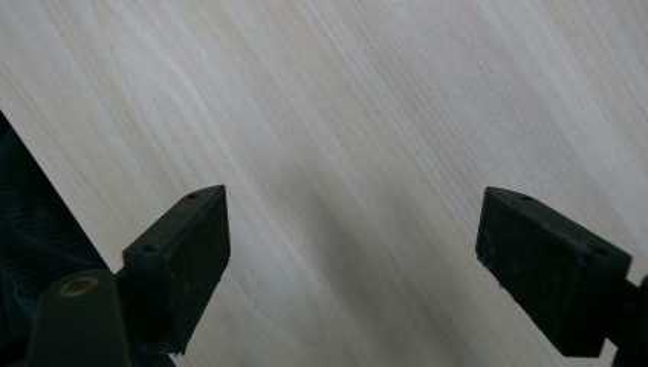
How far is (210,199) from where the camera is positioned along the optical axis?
0.089 meters

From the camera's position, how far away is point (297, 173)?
139mm

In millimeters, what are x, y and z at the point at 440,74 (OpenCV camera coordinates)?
(47, -44, 131)

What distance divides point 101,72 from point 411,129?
0.439 ft

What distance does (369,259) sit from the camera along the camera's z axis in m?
0.140

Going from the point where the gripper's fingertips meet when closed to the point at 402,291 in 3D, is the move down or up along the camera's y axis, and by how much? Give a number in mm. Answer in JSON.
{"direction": "down", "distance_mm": 37}

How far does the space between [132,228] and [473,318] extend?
153 mm

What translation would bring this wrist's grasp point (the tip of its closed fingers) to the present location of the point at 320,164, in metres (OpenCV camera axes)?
(-0.010, -0.017, 0.025)

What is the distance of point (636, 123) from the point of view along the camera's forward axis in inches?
4.99

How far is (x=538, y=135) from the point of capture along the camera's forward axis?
0.426 ft

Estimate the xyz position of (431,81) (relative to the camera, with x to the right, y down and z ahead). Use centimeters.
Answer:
(4.3, -4.1, 13.1)

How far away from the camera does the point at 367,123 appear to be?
13.5cm

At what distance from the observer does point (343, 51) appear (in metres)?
0.133

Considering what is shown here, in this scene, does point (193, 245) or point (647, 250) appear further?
point (647, 250)

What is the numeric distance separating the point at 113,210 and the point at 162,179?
1.07 inches

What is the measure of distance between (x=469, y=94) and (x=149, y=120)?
13.3 centimetres

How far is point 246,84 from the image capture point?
137mm

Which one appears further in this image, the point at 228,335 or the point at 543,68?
the point at 228,335

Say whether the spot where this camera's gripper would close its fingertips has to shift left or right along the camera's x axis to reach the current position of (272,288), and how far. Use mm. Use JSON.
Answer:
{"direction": "left", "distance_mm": 31}

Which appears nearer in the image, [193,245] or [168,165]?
[193,245]

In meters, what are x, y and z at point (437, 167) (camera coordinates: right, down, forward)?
(0.047, -0.007, 0.134)

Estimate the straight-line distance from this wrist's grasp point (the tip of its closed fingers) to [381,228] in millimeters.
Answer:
32

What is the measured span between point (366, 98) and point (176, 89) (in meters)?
0.080

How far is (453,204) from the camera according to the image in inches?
5.31

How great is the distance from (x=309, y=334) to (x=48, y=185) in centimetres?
15.2
